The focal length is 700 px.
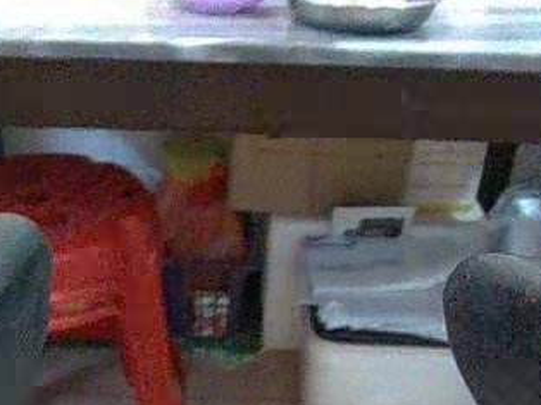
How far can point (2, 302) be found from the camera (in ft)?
0.260

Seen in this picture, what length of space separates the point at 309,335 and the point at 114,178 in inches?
15.21

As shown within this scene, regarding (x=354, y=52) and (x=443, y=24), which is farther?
(x=443, y=24)

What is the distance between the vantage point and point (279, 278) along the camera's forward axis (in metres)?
1.258

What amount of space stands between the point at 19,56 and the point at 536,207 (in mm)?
999

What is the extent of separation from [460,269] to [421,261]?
107.3 centimetres

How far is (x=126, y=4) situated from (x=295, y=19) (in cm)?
18.8

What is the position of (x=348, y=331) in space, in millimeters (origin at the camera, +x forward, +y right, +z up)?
(1059, 117, -195)

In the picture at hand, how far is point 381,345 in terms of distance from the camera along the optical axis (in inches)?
42.04

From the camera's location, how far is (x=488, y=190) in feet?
4.524

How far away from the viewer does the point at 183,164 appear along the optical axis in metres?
1.243

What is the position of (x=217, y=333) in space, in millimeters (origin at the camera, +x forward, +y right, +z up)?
(1348, -103, -255)

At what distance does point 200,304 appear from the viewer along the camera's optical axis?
4.319 feet

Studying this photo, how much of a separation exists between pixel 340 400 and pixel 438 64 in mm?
676

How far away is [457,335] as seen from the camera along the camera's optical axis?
0.359 ft

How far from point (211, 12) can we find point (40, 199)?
1.118ft

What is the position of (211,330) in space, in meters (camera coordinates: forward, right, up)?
(1.344, -0.116, -0.248)

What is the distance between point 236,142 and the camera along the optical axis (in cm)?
116.5

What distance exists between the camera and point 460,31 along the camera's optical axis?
2.255ft

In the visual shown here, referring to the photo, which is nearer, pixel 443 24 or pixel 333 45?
pixel 333 45
